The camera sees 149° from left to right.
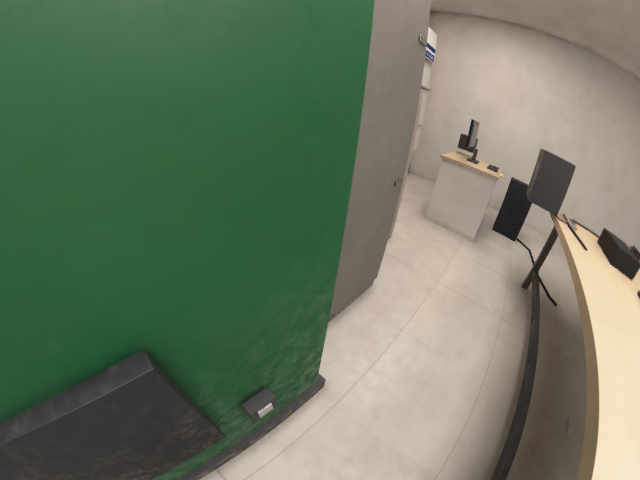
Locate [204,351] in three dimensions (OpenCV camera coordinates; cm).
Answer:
(-19.9, 19.2, 35.9)

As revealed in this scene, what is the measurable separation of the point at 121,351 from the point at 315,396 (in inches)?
37.58

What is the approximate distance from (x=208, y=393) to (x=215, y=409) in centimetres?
10.0

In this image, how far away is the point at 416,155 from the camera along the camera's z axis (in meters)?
3.862

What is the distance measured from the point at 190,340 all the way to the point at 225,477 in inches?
32.67

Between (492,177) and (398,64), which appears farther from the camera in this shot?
(492,177)

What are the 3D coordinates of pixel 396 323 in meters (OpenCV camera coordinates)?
(0.457, 0.499, 1.358)

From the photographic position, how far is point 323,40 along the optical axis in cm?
25.9

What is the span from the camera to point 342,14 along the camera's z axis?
25.1 centimetres

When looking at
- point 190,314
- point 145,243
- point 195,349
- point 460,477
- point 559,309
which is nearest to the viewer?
point 145,243

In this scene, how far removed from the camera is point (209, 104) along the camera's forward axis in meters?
0.207

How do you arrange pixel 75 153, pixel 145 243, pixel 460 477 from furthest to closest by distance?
pixel 460 477, pixel 145 243, pixel 75 153

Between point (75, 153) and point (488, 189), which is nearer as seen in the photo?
point (75, 153)

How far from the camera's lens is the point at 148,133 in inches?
6.90

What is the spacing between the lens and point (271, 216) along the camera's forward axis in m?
0.350

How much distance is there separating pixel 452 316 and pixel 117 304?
1.696 m

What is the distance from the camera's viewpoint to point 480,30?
2138mm

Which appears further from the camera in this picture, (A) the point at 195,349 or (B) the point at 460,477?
(B) the point at 460,477

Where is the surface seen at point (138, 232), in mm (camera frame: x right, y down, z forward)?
(-191, -8, 209)

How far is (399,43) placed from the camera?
2.169 ft

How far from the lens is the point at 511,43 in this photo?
75.78 inches

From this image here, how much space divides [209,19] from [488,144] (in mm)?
4043

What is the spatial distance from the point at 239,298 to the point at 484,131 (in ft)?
13.227
